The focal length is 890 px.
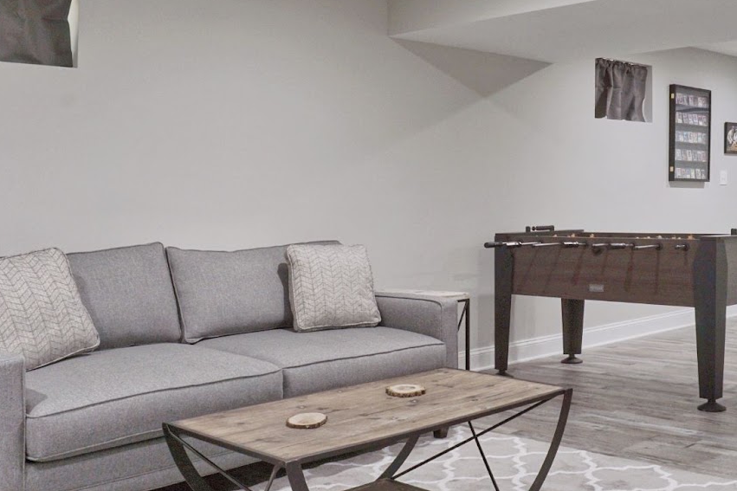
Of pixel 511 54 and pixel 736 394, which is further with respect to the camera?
pixel 511 54

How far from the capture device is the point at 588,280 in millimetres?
5022

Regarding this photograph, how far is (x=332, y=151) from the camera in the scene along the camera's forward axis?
4984 mm

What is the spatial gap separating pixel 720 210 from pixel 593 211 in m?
2.08

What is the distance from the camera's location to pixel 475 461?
145 inches

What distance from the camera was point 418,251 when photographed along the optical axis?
5433 mm

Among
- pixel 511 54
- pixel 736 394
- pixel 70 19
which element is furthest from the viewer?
pixel 511 54

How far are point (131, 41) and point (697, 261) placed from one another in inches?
117

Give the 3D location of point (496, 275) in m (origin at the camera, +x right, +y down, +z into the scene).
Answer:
(0.80, 0.19, 5.48)

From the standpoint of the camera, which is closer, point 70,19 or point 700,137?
point 70,19

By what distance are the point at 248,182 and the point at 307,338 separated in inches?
41.6

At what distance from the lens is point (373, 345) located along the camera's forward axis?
388 cm

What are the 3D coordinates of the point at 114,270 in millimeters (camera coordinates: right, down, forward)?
(-1036, 101, 3754)

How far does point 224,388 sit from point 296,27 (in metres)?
2.30

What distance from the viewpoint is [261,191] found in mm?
4676

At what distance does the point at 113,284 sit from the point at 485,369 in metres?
2.81

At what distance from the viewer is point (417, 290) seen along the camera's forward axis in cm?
505

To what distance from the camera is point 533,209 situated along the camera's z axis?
20.3 feet

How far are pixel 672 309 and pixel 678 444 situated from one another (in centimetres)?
375

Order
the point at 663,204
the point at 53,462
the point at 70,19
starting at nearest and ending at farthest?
the point at 53,462
the point at 70,19
the point at 663,204

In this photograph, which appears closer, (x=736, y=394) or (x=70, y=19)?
(x=70, y=19)

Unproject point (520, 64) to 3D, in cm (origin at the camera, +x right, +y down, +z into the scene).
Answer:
(104, -124, 602)

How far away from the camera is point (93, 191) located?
4.07m
